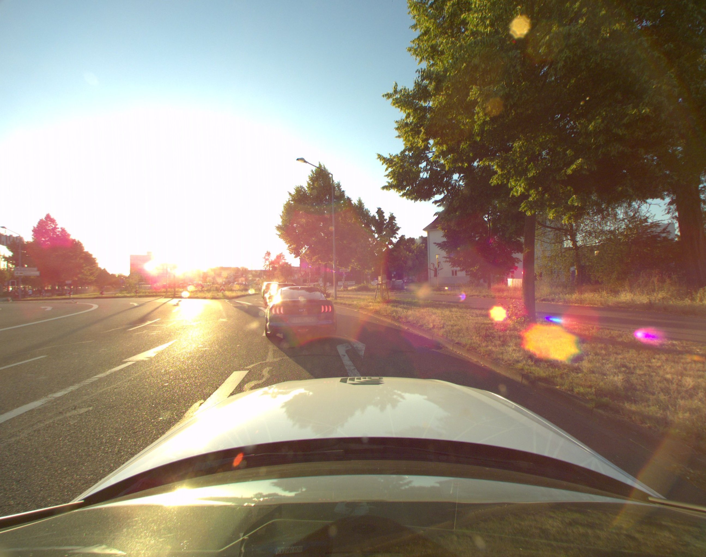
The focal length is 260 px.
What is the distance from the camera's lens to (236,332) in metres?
8.35

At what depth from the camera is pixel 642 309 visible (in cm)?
962

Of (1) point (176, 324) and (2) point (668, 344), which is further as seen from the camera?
(1) point (176, 324)

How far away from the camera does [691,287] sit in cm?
1102

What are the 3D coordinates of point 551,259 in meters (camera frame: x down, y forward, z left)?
(-1.31, 20.00, -14.68)

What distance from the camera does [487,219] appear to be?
20.2 meters

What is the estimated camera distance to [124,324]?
1035 centimetres

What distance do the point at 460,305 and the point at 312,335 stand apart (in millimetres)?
9534

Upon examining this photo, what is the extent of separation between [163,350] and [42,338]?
491cm

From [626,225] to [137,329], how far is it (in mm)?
27778

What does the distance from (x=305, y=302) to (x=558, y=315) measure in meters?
9.17

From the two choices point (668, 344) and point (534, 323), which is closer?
point (668, 344)

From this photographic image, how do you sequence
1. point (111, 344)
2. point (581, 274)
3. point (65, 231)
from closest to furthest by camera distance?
point (111, 344) < point (581, 274) < point (65, 231)

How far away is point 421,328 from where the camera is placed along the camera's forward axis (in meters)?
7.85

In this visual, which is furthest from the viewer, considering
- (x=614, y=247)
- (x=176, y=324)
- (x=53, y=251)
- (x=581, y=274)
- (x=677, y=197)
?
(x=53, y=251)

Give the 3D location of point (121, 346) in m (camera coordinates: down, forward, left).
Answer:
(1.70, 6.50, 5.82)

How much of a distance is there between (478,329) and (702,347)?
4.01m

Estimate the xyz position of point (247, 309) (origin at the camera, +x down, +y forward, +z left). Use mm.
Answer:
(1941, 16187, 6767)

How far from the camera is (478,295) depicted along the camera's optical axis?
18.0 m

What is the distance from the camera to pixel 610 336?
639 cm

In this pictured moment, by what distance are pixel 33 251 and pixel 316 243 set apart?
190ft

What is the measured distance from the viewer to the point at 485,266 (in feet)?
60.9

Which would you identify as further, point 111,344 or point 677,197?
point 677,197
